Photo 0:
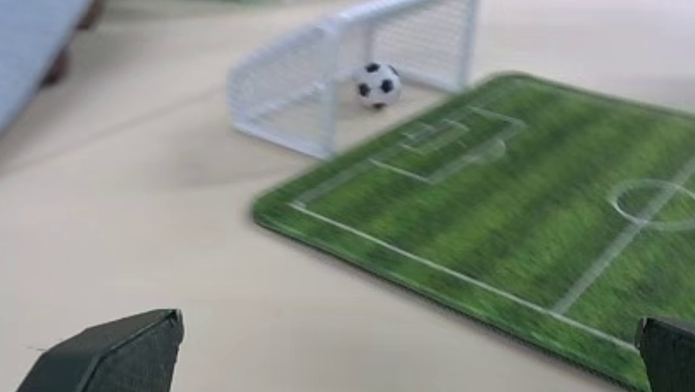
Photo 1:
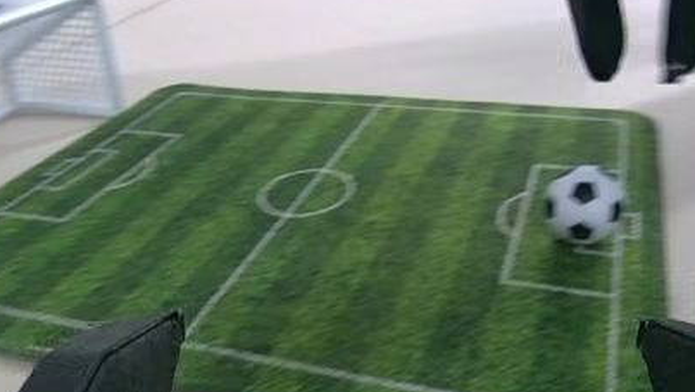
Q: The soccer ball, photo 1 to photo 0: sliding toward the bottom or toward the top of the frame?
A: toward the top
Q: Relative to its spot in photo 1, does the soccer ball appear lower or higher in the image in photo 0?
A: higher
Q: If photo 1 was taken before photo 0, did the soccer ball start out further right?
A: yes
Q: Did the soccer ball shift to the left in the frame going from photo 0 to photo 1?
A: no
